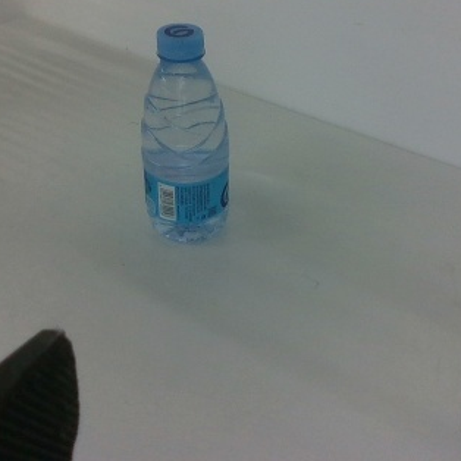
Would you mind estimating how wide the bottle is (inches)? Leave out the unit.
2.3
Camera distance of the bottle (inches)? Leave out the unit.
18.0
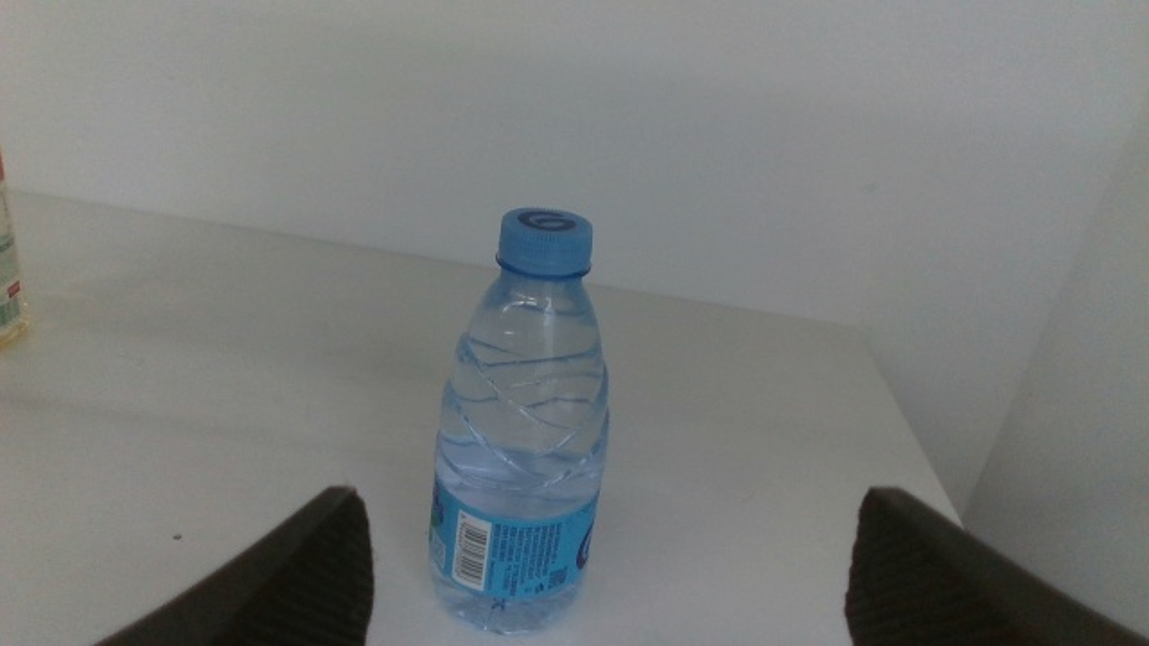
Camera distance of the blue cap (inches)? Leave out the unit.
10.5
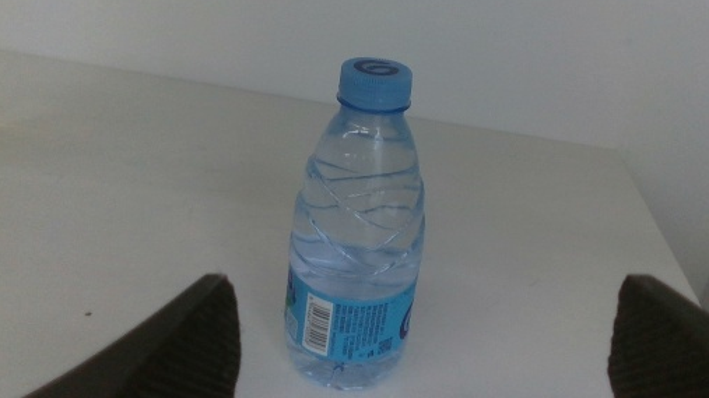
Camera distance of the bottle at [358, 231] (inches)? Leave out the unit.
10.9
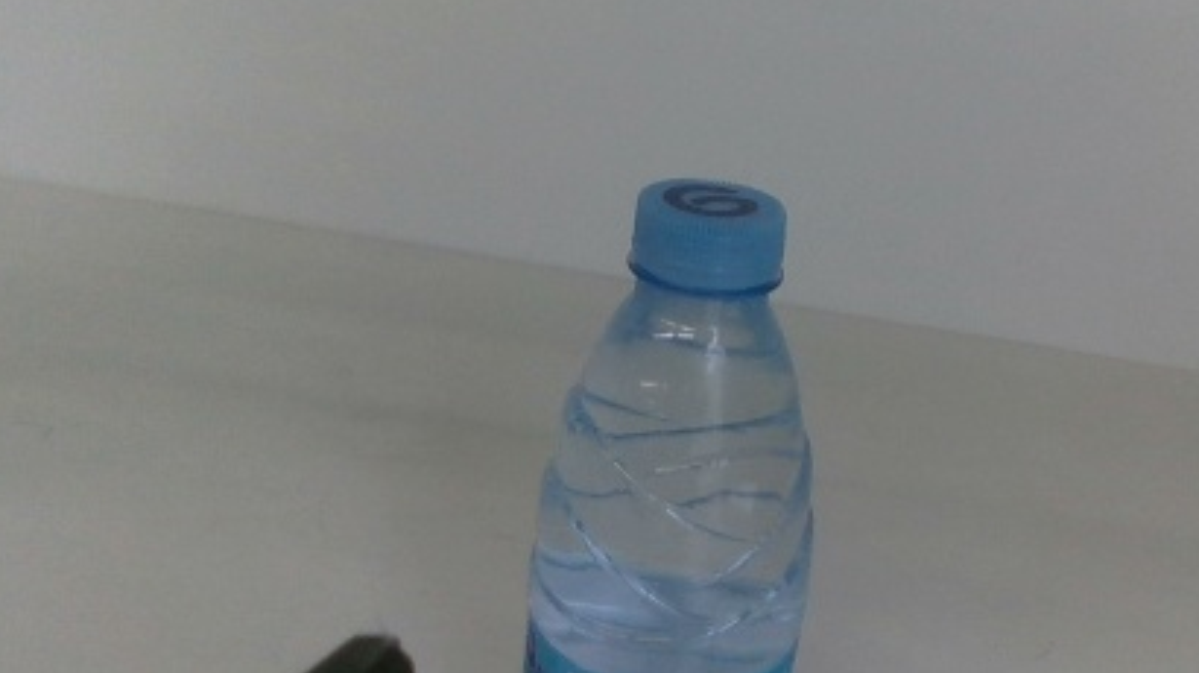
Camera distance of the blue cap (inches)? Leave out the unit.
10.5
